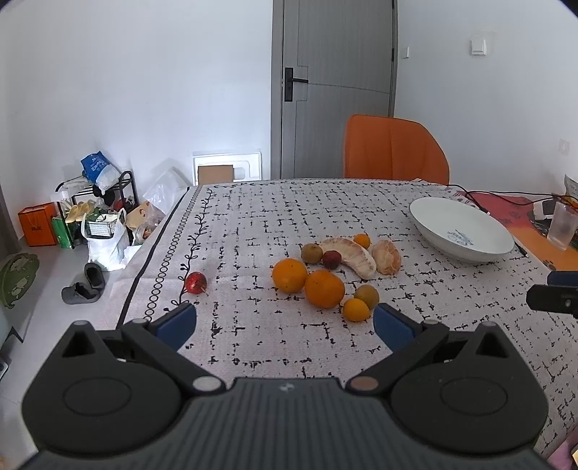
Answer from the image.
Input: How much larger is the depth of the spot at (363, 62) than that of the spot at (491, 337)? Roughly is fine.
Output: 5 ft
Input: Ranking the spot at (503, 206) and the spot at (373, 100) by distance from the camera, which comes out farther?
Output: The spot at (373, 100)
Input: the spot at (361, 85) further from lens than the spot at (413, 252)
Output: Yes
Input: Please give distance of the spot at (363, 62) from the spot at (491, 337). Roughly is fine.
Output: 7 ft
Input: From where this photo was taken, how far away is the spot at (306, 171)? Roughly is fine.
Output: 6 ft
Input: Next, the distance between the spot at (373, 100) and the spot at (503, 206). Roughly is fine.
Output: 5 ft
